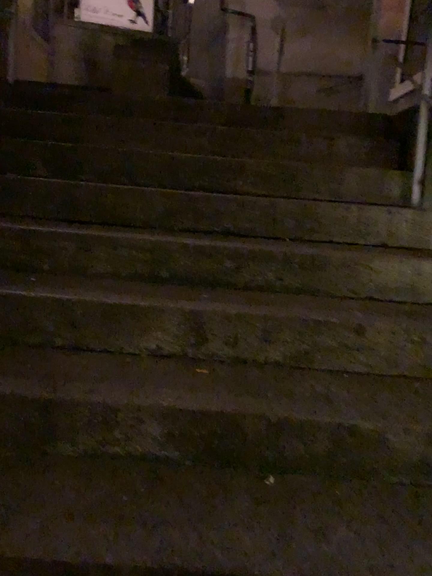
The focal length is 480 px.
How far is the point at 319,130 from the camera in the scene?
281 cm

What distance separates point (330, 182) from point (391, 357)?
3.71 ft

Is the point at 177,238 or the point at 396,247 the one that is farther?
the point at 396,247

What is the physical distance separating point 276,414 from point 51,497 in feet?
1.81

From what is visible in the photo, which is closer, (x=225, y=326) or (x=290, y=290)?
(x=225, y=326)

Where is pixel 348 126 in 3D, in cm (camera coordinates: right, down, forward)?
(81, -94, 288)

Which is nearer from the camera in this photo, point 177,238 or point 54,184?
point 177,238

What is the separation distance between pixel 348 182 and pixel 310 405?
1420 mm

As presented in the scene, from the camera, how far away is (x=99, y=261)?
5.72 feet

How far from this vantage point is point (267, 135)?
2.64 metres

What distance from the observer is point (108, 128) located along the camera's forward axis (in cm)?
262

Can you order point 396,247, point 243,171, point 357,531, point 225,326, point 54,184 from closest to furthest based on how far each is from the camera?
point 357,531 → point 225,326 → point 396,247 → point 54,184 → point 243,171

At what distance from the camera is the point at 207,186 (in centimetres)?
218

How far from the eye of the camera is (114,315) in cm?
147

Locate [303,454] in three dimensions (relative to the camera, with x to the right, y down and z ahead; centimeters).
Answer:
(22, 43, 119)

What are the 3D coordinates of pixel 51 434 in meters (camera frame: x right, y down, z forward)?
(-0.41, 0.39, 1.20)

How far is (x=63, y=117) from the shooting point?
2695 millimetres

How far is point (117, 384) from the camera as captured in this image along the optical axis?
125cm

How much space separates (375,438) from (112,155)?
1.80 metres

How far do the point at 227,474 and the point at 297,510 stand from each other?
0.19 metres

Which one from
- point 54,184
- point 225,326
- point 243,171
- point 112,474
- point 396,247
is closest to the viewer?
point 112,474

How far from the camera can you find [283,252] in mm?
1821

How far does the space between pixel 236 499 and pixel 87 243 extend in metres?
1.05
